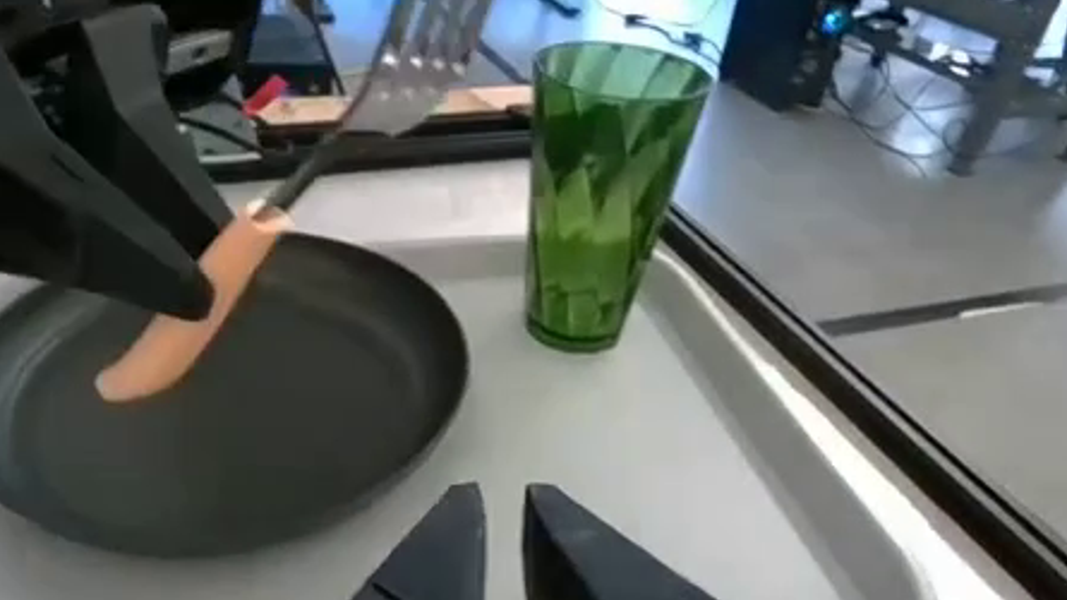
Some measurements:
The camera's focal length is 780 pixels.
Along its longest axis, the green cup measures 168 mm.
To fit around the green cup, the fingers should spread 74 mm.
The depth of the green cup is 371 mm.
